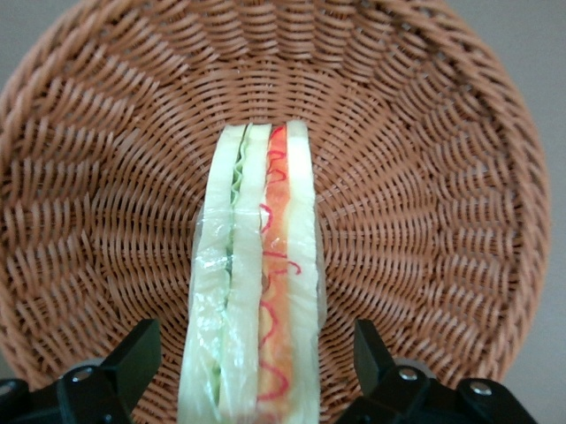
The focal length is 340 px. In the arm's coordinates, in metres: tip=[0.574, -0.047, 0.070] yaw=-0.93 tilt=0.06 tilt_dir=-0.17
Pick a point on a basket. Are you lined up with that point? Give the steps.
Basket: pixel (118, 103)
Spot straight below the gripper: (259, 326)
Gap right in the image ≈ -0.079 m
Gap up in the image ≈ 0.112 m
Image right, in the arm's axes = (cos(yaw), sin(yaw)) = (cos(-0.93), sin(-0.93)) = (0.598, -0.802)
Image up, in the arm's axes = (-sin(yaw), cos(yaw)) = (0.802, 0.598)
Move = gap right · image right + gap up · image up = -0.079 · (0.598, -0.802) + 0.112 · (0.802, 0.598) = (0.043, 0.130) m
Target = tip + move = (0.574, -0.047) + (0.043, 0.130) = (0.617, 0.083) m
Distance to move = √(0.043² + 0.130²) = 0.137 m
Lined up (within 0.02 m)? 0.137 ≥ 0.02, so no
